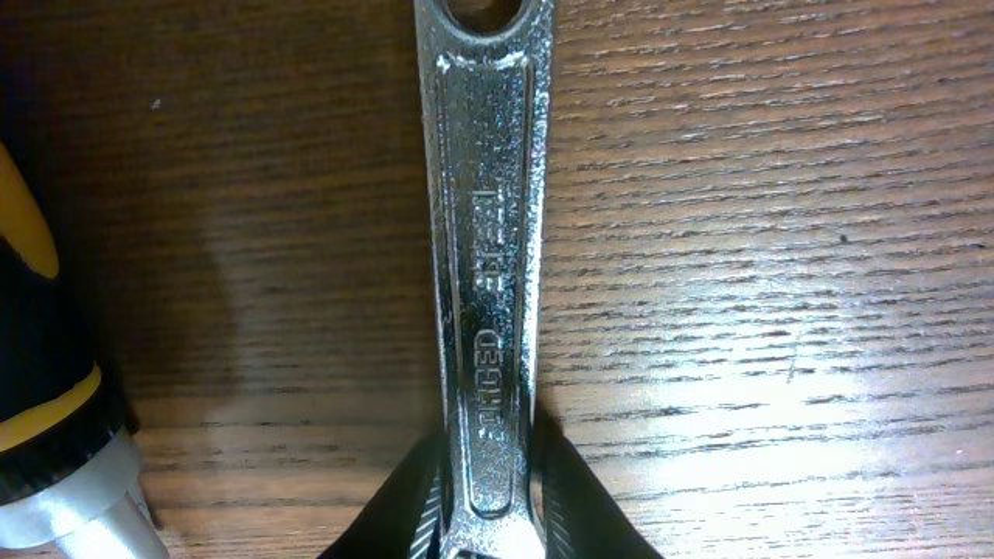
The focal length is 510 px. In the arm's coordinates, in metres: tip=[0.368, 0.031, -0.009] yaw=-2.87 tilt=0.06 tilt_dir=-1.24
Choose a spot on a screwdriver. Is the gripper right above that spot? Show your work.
Screwdriver: pixel (70, 460)
Where the gripper would land: (491, 462)
Error right in the picture ≈ -0.066 m
Error up in the picture ≈ 0.012 m
Picture right, in the arm's axes = (cos(yaw), sin(yaw)) = (cos(-2.87), sin(-2.87)) = (-0.963, -0.268)
Picture up, in the arm's axes = (-sin(yaw), cos(yaw)) = (0.268, -0.963)
Move = error right × picture right + error up × picture up = -0.066 × (-0.963, -0.268) + 0.012 × (0.268, -0.963) = (0.067, 0.006) m
Target = tip + move = (0.368, 0.031) + (0.067, 0.006) = (0.435, 0.037) m
Distance to move = √(0.067² + 0.006²) = 0.067 m
Lined up (within 0.02 m)? 0.067 ≥ 0.02, so no
